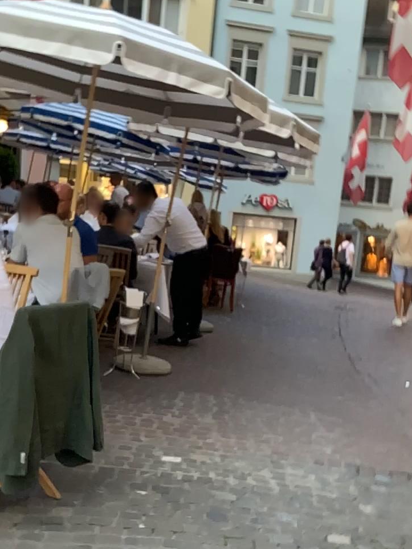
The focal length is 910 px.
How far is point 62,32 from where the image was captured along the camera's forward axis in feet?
14.4

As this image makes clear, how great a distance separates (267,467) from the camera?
15.7 feet

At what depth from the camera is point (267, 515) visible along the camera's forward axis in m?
4.06

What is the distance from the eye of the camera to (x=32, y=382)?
3687 millimetres

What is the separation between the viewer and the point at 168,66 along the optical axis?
178 inches

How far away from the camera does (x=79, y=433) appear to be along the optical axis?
158 inches

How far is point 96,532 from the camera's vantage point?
358 centimetres

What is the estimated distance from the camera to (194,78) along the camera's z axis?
4596 millimetres

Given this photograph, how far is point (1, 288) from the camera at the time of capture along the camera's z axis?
3.90 metres
